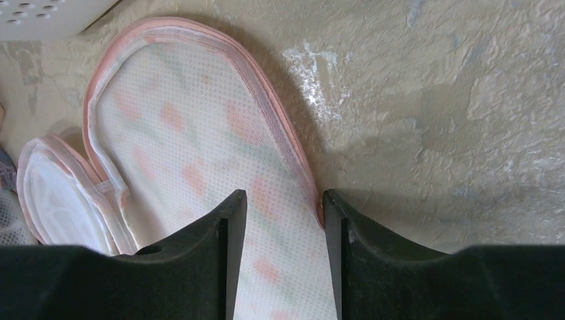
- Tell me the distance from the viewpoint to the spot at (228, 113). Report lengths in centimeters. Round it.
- 16 cm
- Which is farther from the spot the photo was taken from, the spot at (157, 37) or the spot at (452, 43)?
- The spot at (157, 37)
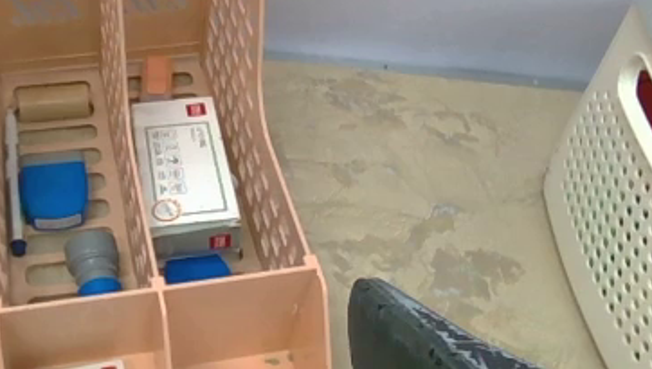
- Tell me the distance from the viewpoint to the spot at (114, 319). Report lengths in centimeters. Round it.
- 38 cm
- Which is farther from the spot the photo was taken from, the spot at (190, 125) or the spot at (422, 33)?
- The spot at (422, 33)
